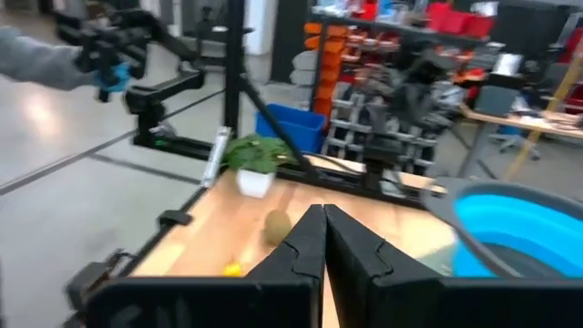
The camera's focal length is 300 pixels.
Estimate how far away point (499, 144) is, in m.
3.850
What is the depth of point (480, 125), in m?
2.379
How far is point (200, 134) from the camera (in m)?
2.900
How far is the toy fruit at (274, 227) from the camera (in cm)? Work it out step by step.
Real span ≈ 5.9 cm
Edge pixels: (264, 238), (287, 215)
Apparent span = √((287 − 264)² + (238 − 215)²) = 33 px
Depth = focal length × real span ÷ apparent span = 300 × 5.9 ÷ 33 = 53.6 cm
